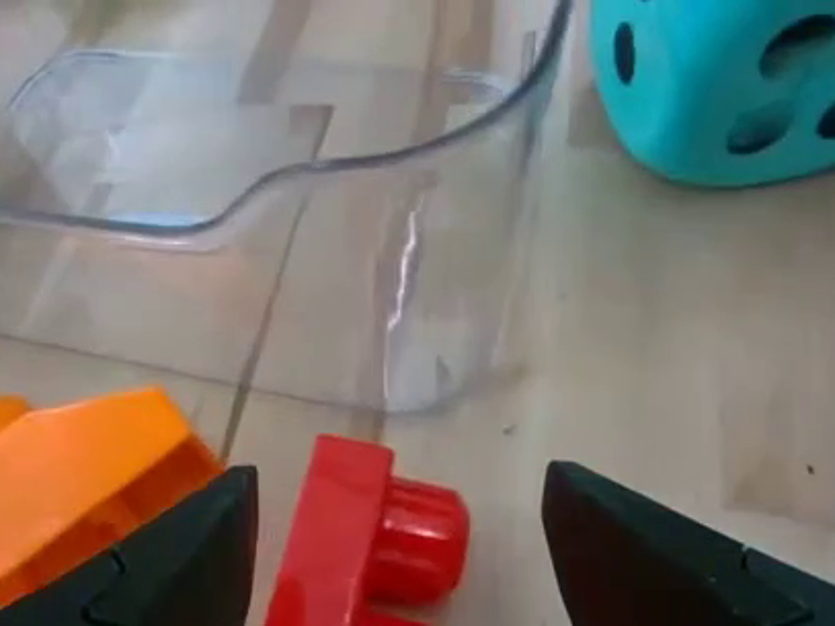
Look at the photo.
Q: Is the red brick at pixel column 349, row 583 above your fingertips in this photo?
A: No.
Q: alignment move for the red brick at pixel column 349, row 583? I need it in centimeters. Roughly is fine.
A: Roughly 1 cm left and 3 cm down.
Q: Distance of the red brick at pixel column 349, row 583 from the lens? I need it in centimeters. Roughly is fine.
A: 14 cm, roughly.
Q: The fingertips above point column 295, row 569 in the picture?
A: Yes.
